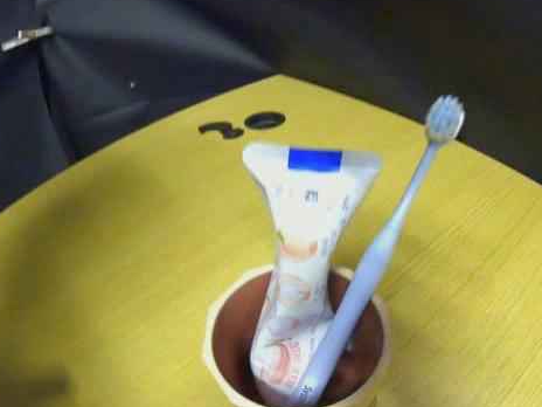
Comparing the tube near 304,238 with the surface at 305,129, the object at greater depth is the surface at 305,129.
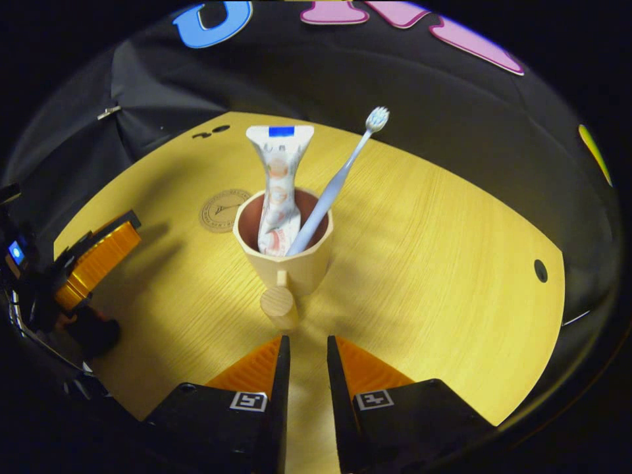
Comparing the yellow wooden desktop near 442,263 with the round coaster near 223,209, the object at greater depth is the round coaster.
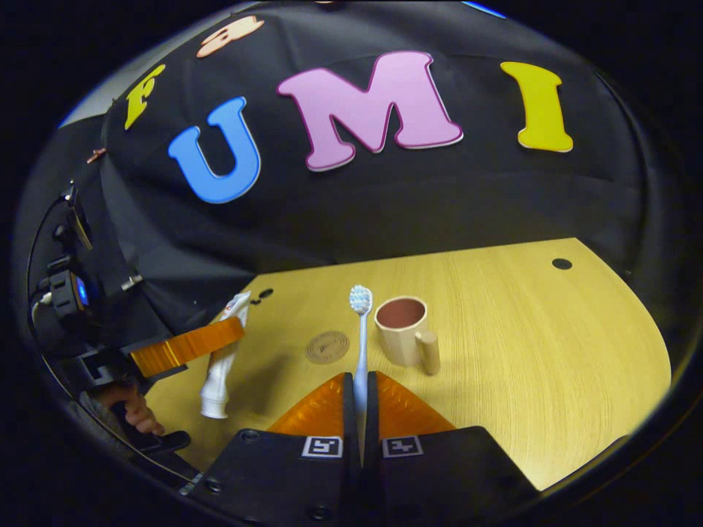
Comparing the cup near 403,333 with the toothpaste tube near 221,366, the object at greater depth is the cup.
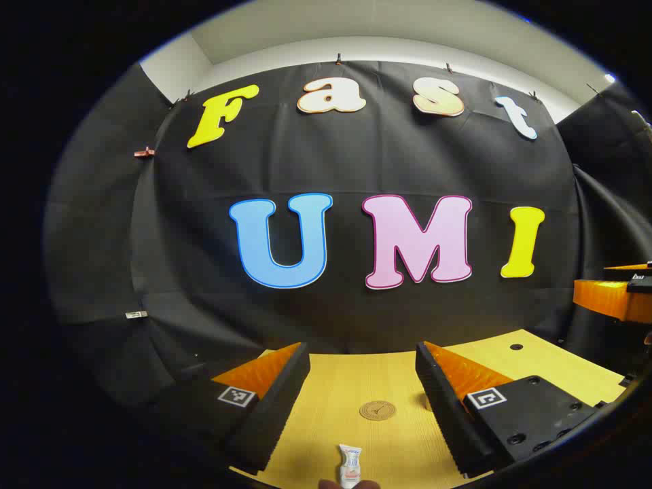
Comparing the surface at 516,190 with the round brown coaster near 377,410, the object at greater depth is the surface at 516,190.
